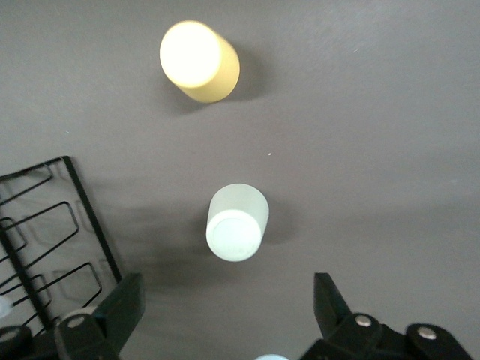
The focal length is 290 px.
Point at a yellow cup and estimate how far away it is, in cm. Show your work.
Pixel: (199, 60)
Endpoints: (177, 87), (220, 36)
Size in the image = sqrt((220 - 177)^2 + (87 - 36)^2) = 67 px
True size: about 6.2 cm
Distance = focal length * true size / size in the image = 290 * 6.2 / 67 = 26.8 cm
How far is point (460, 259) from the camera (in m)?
0.378
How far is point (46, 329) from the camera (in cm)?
42.0
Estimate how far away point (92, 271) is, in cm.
40.1
